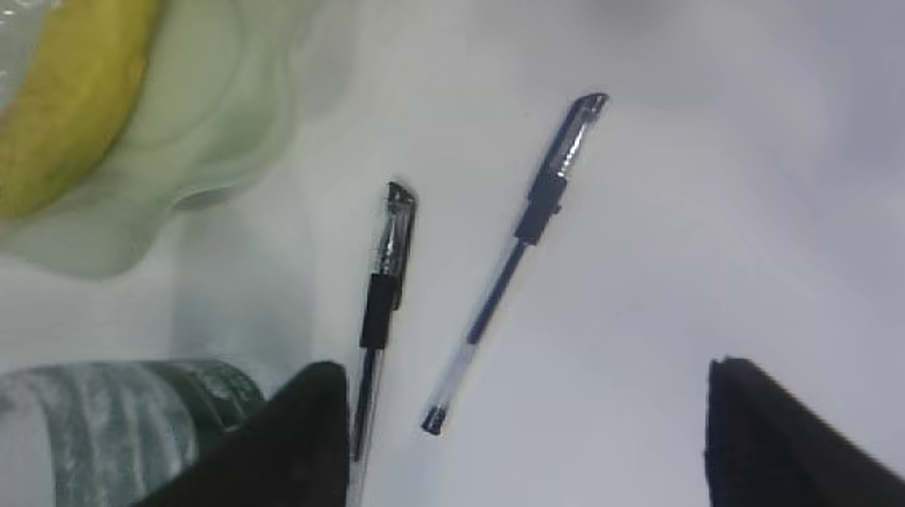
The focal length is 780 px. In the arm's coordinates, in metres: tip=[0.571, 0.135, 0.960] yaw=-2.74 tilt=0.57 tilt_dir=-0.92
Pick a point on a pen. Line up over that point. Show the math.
Pen: at (554, 171)
Where the gripper would land: (595, 381)
Gap right in the picture: about -0.016 m
Gap up in the picture: about 0.084 m
Picture right, in the arm's axes = (cos(yaw), sin(yaw)) = (cos(-2.74), sin(-2.74)) = (-0.920, -0.391)
Picture up, in the arm's axes = (-sin(yaw), cos(yaw)) = (0.391, -0.920)
Move = gap right * picture right + gap up * picture up = -0.016 * (-0.920, -0.391) + 0.084 * (0.391, -0.920) = (0.048, -0.071) m
New position = tip + move = (0.571, 0.135) + (0.048, -0.071) = (0.619, 0.064) m
Length of the move = sqrt(0.048^2 + (-0.071)^2) = 0.086 m
Lined up already (within 0.02 m)? 0.086 >= 0.02, so no
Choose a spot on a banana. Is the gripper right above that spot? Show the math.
Banana: at (72, 104)
Where the gripper would land: (595, 381)
Gap right in the picture: about -0.208 m
Gap up in the picture: about 0.109 m
Picture right, in the arm's axes = (cos(yaw), sin(yaw)) = (cos(-2.74), sin(-2.74)) = (-0.920, -0.391)
Picture up, in the arm's axes = (-sin(yaw), cos(yaw)) = (0.391, -0.920)
Move = gap right * picture right + gap up * picture up = -0.208 * (-0.920, -0.391) + 0.109 * (0.391, -0.920) = (0.234, -0.019) m
New position = tip + move = (0.571, 0.135) + (0.234, -0.019) = (0.805, 0.116) m
Length of the move = sqrt(0.234^2 + (-0.019)^2) = 0.235 m
Lined up (within 0.02 m)? 0.235 >= 0.02, so no
